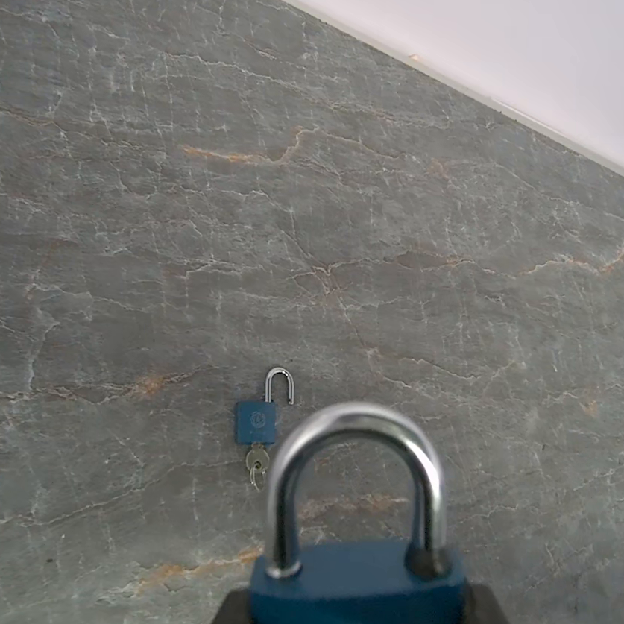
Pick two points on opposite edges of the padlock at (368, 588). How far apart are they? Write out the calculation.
Physical size ≈ 3.6 cm
Edges: (250, 588), (462, 588)
Size in pixels = 462 − 250 = 212 px
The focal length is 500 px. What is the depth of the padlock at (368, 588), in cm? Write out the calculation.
Depth = focal length × physical size / size in pixels = 500 × 3.6 / 212 = 8.5 cm
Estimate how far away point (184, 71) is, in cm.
39.2
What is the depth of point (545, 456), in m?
0.420
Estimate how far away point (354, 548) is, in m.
0.099
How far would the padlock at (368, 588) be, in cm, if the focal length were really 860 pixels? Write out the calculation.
Depth = focal length × physical size / size in pixels = 860 × 3.6 / 212 = 14.6 cm
